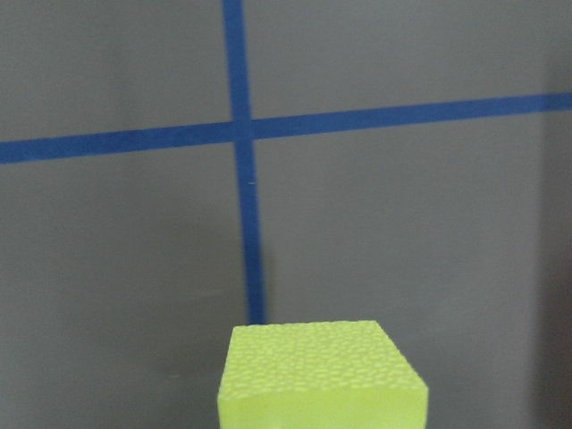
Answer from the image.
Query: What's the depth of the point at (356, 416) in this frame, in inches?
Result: 4.6
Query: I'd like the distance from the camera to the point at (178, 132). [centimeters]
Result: 20.5
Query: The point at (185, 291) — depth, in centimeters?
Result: 21.5
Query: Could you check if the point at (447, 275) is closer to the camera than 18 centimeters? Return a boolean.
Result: False
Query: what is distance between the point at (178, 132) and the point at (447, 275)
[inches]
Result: 6.7
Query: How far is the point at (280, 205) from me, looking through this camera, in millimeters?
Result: 219
